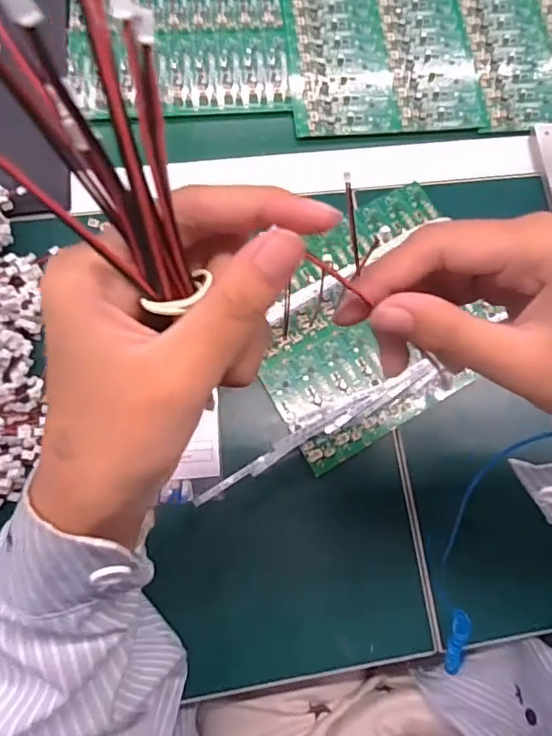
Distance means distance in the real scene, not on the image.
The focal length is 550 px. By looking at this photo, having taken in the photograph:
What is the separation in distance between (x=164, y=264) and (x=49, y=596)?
0.126m

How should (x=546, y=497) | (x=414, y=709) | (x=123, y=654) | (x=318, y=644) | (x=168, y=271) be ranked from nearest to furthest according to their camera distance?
(x=168, y=271)
(x=546, y=497)
(x=123, y=654)
(x=318, y=644)
(x=414, y=709)

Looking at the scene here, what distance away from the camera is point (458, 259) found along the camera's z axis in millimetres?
173

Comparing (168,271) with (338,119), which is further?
(338,119)

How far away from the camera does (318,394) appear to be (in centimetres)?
40.6

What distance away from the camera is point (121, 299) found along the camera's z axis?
0.162 m

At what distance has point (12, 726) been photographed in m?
0.243

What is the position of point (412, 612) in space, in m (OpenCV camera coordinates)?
(0.092, 0.163, 0.379)

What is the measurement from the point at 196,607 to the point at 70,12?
51.2cm

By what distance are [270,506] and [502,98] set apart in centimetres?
41.0

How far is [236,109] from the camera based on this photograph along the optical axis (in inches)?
18.36

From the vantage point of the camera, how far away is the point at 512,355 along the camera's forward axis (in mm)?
174

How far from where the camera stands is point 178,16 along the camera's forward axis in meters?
0.483

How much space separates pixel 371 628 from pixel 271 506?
0.103 meters

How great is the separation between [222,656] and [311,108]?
428mm

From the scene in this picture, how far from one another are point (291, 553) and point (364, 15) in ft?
1.571

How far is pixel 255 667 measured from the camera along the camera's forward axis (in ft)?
1.209

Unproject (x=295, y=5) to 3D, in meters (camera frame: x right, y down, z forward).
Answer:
(0.018, -0.346, 0.489)

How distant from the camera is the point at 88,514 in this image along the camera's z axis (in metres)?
0.174

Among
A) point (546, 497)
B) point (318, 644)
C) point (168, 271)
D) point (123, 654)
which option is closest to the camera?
point (168, 271)

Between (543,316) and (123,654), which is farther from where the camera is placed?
(123,654)

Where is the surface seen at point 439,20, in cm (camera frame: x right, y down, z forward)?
(15.7, -33.4, 48.4)

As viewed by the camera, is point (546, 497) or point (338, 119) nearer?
point (546, 497)
